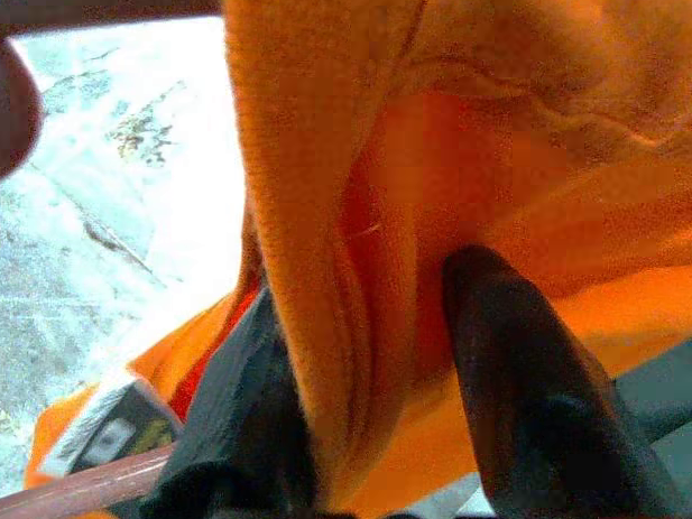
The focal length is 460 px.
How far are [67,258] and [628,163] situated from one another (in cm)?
91.2

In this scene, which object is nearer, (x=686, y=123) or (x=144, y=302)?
(x=686, y=123)

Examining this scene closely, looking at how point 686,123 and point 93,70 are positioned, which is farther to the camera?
point 93,70

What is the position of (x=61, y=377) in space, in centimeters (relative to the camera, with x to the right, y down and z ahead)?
(-43.5, 18.0, 69.8)

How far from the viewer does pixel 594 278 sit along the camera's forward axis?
102 millimetres

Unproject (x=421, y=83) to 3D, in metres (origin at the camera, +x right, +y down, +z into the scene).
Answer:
(0.010, -0.023, 0.060)

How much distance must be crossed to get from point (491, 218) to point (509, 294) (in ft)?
0.073

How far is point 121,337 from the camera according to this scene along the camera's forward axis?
0.765 meters

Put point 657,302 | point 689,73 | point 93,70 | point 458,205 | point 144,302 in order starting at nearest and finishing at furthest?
point 689,73
point 458,205
point 657,302
point 144,302
point 93,70

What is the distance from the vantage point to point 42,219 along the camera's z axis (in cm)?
83.4

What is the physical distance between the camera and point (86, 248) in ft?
2.733

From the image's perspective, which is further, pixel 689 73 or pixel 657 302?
pixel 657 302

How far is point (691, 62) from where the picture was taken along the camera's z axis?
6.1cm

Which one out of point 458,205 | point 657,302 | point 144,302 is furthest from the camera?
point 144,302

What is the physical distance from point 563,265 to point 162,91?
128.0 cm

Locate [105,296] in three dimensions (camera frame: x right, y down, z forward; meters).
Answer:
(-0.418, 0.064, 0.794)

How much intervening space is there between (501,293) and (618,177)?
0.106 ft

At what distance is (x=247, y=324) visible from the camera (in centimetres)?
6.5

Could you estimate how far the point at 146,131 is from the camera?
106.5cm

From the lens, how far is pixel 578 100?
64 millimetres

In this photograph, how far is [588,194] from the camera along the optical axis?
0.278 feet

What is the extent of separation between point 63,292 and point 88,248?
0.320 feet

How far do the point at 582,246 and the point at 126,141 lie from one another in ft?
3.624
